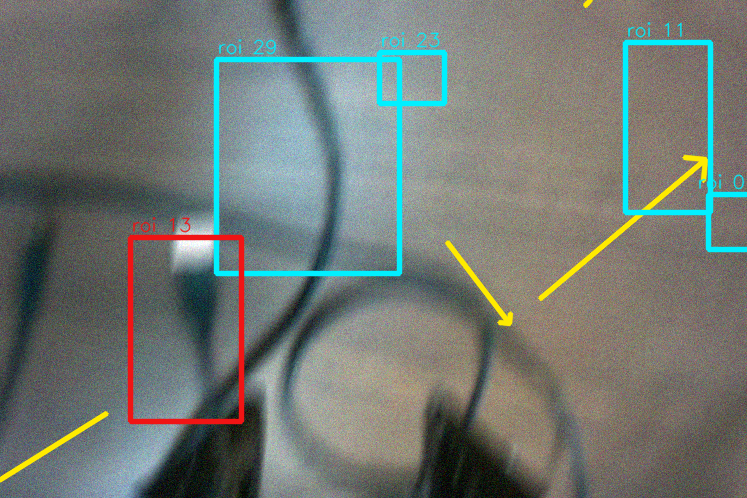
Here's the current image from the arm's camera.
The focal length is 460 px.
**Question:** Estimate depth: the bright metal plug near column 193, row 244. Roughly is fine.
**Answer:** It's roughly 18 centimetres from the lens.

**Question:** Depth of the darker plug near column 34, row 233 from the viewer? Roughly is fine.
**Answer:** About 17 centimetres from the camera.

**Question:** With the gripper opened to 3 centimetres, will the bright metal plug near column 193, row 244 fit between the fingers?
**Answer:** yes

